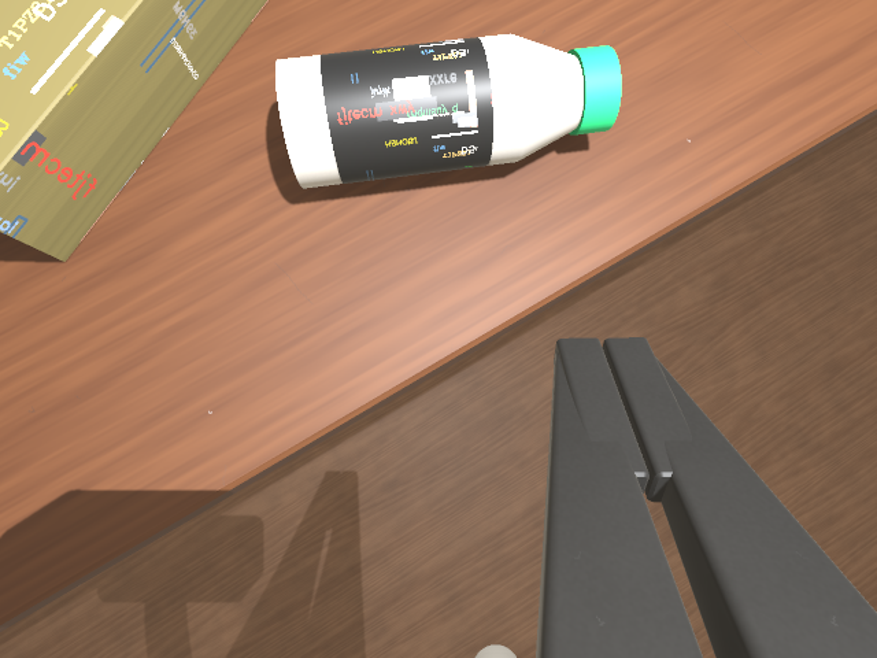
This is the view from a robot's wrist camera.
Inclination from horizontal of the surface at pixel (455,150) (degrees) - 72°
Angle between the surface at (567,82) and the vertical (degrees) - 61°
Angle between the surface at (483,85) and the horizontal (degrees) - 18°
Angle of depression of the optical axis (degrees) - 79°
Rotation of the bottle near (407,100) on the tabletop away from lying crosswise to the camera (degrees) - 9°
